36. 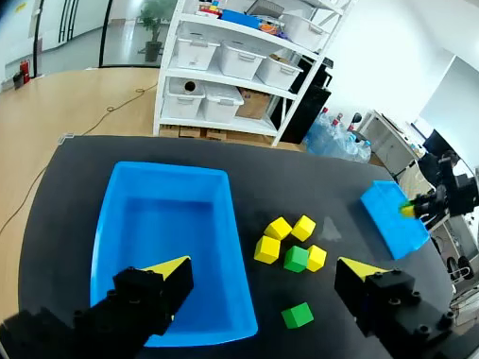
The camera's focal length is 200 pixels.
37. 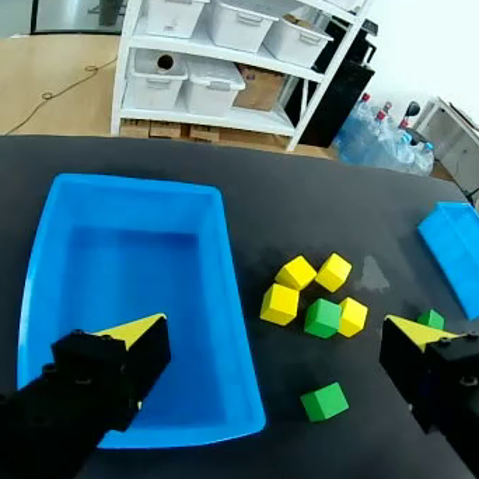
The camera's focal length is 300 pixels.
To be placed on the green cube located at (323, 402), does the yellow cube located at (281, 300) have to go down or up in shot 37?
Down

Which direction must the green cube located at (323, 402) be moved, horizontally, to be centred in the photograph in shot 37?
Left

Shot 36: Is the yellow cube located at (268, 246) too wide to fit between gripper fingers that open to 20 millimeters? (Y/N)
Y

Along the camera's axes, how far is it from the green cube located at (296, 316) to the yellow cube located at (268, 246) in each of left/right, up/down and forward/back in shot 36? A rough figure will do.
Left 39 millimeters / up 85 millimeters / forward 63 millimeters

